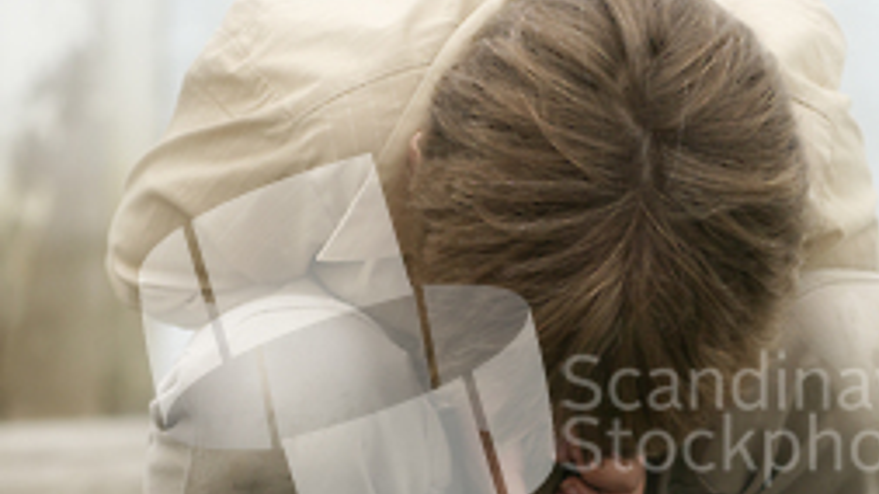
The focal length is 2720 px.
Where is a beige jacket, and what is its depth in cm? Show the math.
Pixel: (387, 92)
Endpoints: (178, 113), (845, 99)
Span in the image = √((845 - 178)² + (113 - 99)²) = 667 px
True span ≈ 30.6 cm
Distance from the camera = focal length · true span / span in the image = 2720 · 30.6 / 667 = 124.8 cm
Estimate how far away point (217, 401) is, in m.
1.199
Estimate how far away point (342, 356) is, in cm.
120.3
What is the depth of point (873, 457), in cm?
124.9
